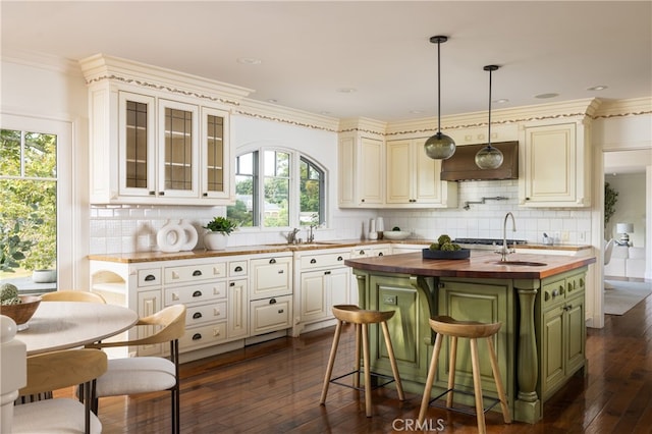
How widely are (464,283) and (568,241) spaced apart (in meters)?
3.42

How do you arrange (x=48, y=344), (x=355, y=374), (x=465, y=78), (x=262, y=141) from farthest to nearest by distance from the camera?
(x=262, y=141) > (x=465, y=78) > (x=355, y=374) > (x=48, y=344)

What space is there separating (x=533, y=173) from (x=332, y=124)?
2605mm

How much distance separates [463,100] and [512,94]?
1.79 ft

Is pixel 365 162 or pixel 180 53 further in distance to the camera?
pixel 365 162

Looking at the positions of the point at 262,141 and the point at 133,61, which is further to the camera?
the point at 262,141

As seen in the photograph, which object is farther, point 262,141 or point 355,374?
point 262,141

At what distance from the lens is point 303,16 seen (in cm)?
346

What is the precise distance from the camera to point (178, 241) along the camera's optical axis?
16.4 feet

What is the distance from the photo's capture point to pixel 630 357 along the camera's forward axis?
4832mm

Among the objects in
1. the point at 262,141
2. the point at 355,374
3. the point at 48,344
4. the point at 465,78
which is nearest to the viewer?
the point at 48,344

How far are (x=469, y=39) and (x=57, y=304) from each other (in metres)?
3.25

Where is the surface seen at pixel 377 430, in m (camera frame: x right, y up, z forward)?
(0.31, -1.28, 3.21)

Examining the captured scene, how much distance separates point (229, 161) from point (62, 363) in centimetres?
355

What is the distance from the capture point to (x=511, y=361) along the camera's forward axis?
11.2 ft

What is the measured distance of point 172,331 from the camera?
2.79 metres

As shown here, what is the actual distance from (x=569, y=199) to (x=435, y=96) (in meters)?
1.95

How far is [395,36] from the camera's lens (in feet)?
12.6

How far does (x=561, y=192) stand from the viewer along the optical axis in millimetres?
6098

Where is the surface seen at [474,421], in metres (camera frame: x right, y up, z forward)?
(0.93, -1.28, 3.35)

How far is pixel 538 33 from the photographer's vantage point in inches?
149

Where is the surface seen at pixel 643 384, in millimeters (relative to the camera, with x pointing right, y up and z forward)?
(2406, -1270, 4055)

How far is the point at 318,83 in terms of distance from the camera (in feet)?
17.0
